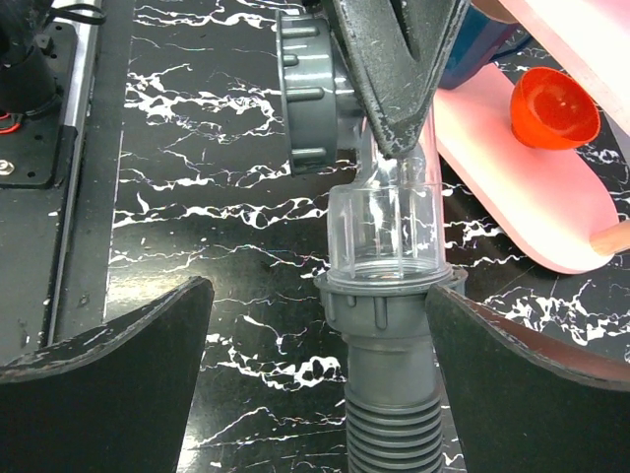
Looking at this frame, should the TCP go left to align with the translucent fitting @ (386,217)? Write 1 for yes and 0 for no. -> 0
